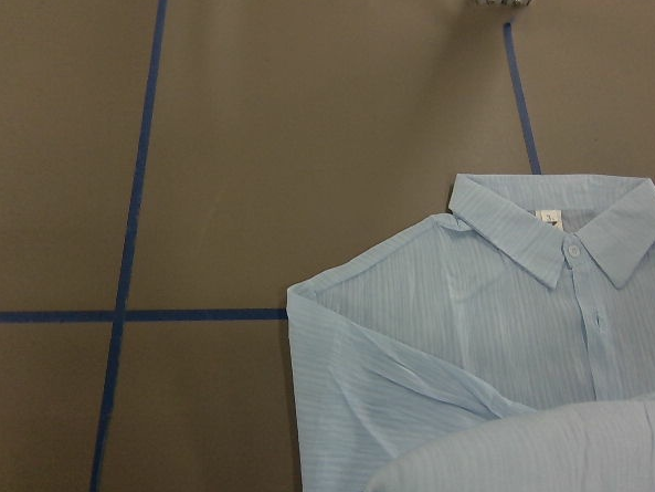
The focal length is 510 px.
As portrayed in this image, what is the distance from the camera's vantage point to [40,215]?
1.564 feet

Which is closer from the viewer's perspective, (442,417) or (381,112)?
(442,417)

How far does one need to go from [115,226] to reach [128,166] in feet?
0.212

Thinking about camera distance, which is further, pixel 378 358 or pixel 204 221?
pixel 204 221

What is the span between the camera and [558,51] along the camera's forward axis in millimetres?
593

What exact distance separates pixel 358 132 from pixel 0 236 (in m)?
0.351

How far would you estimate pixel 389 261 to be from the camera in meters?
0.474

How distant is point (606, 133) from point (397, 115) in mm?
229

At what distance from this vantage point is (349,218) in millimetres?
492

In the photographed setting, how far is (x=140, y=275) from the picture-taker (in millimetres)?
458

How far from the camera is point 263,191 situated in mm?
498

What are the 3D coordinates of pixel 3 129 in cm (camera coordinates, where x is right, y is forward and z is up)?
(-32.0, 51.2, 11.5)

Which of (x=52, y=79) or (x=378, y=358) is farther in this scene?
(x=52, y=79)

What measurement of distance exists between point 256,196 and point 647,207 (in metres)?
0.393

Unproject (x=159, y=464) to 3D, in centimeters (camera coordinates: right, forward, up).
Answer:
(-13.0, 39.8, -16.9)

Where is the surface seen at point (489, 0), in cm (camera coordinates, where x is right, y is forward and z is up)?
(19.1, 60.4, 28.9)

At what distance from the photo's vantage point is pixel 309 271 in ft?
1.535

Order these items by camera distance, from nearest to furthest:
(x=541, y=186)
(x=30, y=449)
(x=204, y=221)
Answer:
(x=30, y=449) → (x=204, y=221) → (x=541, y=186)

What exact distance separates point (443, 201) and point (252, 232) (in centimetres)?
18.9

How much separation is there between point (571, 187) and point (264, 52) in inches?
14.03

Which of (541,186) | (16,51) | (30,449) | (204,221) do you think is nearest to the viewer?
(30,449)

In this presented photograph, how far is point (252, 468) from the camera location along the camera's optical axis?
1.312 feet

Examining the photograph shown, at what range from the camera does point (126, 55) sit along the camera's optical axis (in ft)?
1.828
